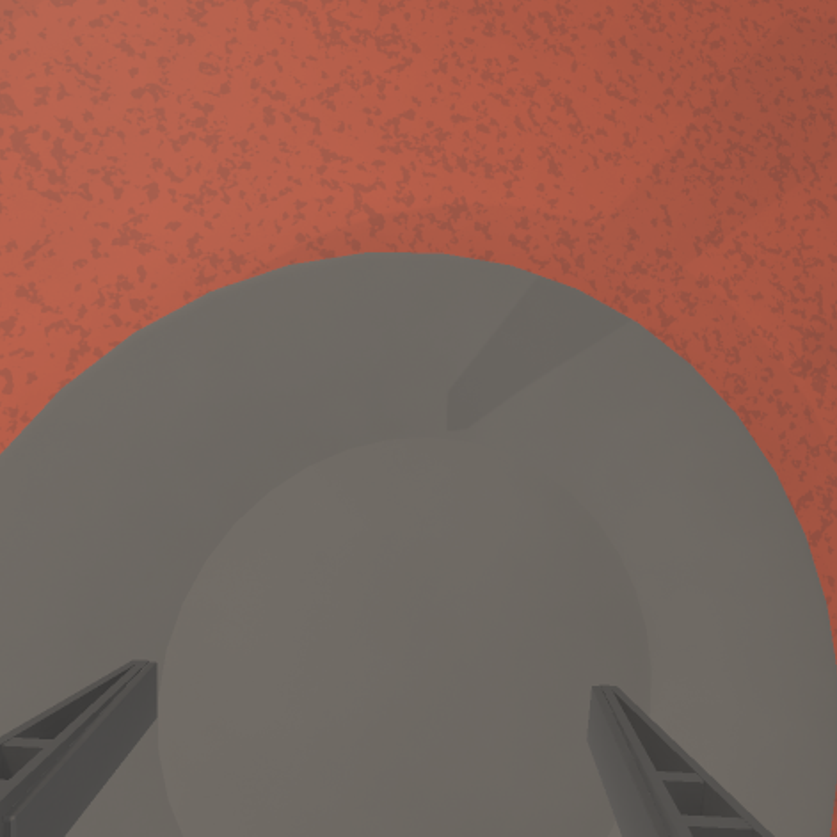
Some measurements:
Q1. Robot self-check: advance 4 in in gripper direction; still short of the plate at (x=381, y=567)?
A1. No.

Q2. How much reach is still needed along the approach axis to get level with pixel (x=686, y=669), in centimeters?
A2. 7.3 cm.

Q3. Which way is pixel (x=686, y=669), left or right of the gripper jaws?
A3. Right.

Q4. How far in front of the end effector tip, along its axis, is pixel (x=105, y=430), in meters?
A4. 0.048 m.

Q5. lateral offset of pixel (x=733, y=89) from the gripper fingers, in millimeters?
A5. 136 mm right.

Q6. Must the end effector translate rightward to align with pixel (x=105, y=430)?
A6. No.

